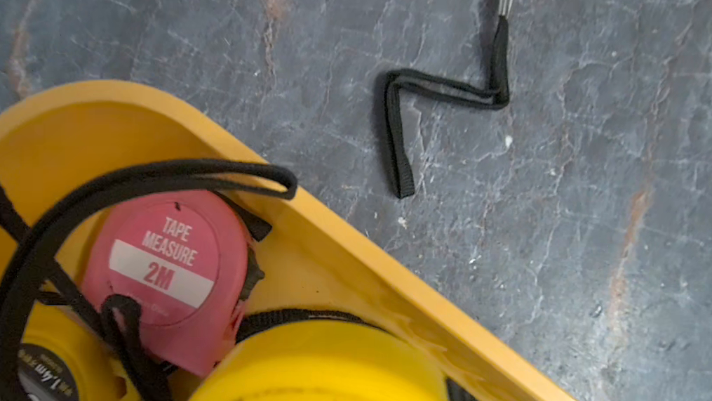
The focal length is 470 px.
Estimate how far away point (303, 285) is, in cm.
18.2
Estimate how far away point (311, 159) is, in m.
0.191
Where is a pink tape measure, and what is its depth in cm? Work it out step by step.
Position in the image: (174, 255)
Edges: (97, 238), (245, 301)
Size in pixels = sqrt((245 - 97)^2 + (301 - 238)^2) = 161 px
Actual size ≈ 5.8 cm
Depth = focal length * actual size / size in pixels = 470 * 5.8 / 161 = 16.9 cm
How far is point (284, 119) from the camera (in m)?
0.193
